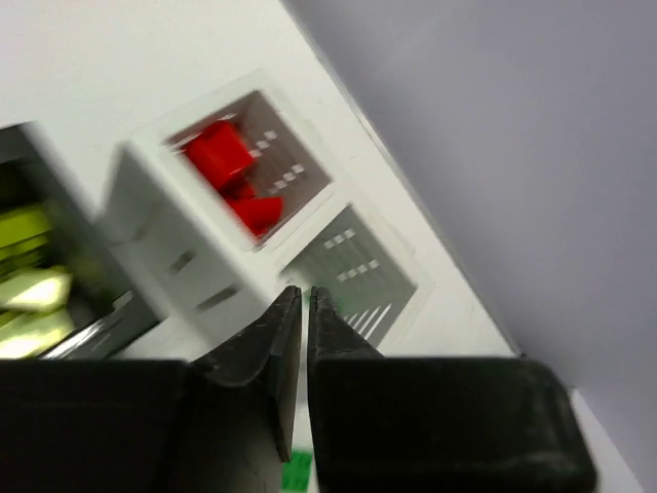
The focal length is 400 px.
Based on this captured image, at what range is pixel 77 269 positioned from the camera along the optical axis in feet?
0.667

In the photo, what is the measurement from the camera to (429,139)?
0.504m

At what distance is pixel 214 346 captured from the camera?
1.042 ft

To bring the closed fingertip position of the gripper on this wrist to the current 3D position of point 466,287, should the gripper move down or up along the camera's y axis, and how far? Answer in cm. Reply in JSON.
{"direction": "down", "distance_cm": 2.9}

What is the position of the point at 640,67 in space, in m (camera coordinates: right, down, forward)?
(0.280, -0.160, 0.349)

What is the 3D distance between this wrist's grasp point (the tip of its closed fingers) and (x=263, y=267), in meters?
0.070

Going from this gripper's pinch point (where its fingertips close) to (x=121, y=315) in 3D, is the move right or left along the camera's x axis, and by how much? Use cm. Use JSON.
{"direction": "left", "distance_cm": 8.0}

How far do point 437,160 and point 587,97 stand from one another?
17.0 cm

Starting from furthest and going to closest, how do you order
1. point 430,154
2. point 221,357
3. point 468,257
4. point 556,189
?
point 468,257 → point 430,154 → point 556,189 → point 221,357

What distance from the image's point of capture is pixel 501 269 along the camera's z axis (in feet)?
1.739

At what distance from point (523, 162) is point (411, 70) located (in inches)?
6.63

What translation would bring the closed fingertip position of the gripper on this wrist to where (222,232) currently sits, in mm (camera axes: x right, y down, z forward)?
(-45, -26, 58)

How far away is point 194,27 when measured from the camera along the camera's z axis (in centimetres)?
39.4

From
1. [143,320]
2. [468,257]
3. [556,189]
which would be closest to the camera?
[143,320]

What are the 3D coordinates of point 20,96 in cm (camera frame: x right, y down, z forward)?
(-22.1, -11.4, 29.3)

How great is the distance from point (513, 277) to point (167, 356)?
434 mm

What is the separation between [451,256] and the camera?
0.504 meters

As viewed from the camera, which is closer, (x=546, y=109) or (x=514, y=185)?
(x=546, y=109)

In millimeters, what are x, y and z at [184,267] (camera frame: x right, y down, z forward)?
(-84, 11, 248)

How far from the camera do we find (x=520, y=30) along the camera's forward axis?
0.389 m

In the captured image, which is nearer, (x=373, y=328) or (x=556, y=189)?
(x=373, y=328)

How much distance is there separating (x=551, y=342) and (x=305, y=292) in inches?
15.36

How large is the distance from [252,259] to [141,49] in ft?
0.867

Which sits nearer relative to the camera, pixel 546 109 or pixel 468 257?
pixel 546 109

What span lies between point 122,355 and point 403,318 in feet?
0.644

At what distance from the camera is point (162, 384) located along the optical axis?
0.033 metres

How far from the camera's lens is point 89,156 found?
30.7 cm
